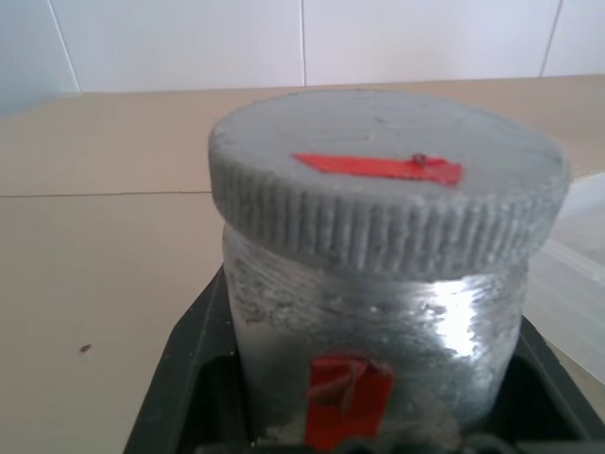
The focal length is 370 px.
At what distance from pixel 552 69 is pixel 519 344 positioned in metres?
0.709

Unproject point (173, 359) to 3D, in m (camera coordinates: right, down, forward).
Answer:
(-0.021, 0.021, 0.059)

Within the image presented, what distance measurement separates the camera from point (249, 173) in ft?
0.174

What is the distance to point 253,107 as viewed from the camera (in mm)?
67

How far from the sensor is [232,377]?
0.199 feet

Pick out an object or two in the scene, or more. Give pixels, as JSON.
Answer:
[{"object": "jar", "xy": [373, 346]}, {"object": "ribbed lid", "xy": [387, 180]}]

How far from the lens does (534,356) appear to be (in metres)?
0.062

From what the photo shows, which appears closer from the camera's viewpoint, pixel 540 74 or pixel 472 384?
pixel 472 384

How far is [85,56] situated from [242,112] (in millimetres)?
705

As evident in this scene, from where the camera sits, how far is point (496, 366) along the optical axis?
6.0 cm

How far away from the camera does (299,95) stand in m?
0.072

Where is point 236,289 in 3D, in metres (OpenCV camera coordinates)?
(-0.011, 0.010, 0.059)

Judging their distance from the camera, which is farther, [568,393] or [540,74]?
[540,74]

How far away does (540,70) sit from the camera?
603mm

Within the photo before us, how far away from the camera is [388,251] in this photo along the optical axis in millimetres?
52

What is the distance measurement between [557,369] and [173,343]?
0.064 metres

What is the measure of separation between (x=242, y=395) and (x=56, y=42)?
751 millimetres
